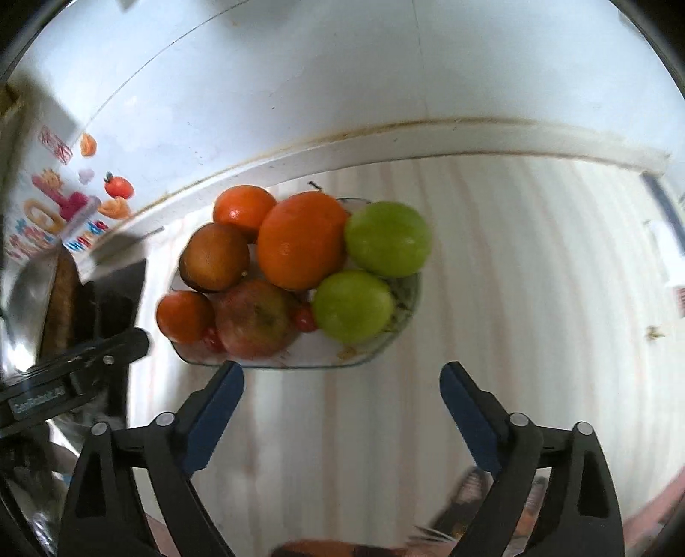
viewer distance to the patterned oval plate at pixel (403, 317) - 7.7 inches
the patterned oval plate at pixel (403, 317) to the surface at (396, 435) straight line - 3.8 inches
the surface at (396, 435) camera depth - 7.4 inches
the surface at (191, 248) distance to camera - 7.2 inches
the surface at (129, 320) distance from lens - 12.5 inches
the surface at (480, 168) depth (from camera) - 10.0 inches
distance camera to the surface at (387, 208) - 6.9 inches
